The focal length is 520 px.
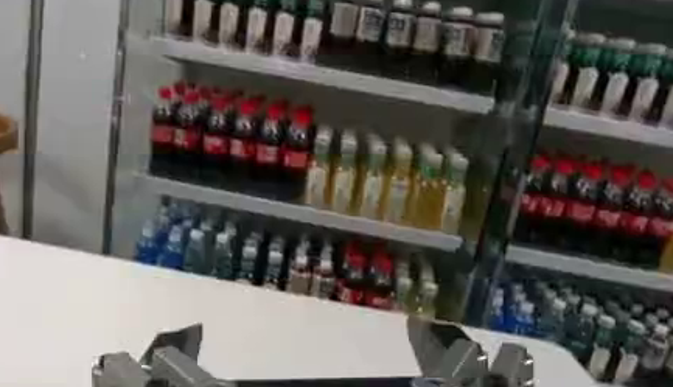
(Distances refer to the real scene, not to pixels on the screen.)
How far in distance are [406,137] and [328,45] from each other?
47.8cm

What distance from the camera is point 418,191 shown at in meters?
1.379

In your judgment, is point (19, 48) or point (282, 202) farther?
point (19, 48)

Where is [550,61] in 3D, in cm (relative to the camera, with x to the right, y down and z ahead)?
(47.2, -29.0, 119.5)

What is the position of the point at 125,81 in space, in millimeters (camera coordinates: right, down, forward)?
(-532, -280, 1270)

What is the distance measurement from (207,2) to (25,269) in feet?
3.062

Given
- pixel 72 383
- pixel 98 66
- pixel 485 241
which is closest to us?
pixel 72 383

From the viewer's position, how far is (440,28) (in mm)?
1313

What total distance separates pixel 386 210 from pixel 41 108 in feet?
4.717

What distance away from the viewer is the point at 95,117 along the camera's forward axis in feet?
6.306

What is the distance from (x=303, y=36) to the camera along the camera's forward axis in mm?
1314

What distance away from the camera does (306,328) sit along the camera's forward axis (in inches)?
22.31

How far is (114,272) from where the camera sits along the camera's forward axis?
605 millimetres

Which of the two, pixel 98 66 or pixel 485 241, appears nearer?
pixel 485 241

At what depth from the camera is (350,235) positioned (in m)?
1.580

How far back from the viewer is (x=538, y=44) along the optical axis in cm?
117.9

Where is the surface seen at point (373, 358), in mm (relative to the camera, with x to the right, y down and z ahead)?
(38, 172, 531)

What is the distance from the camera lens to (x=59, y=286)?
21.33 inches

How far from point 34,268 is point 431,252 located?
1200 millimetres

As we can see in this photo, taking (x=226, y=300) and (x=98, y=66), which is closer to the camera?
(x=226, y=300)

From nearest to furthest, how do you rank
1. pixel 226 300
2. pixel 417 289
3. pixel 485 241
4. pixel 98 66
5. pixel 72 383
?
pixel 72 383 < pixel 226 300 < pixel 485 241 < pixel 417 289 < pixel 98 66

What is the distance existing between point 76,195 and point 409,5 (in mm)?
1470

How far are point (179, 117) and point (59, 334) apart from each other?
0.974 metres
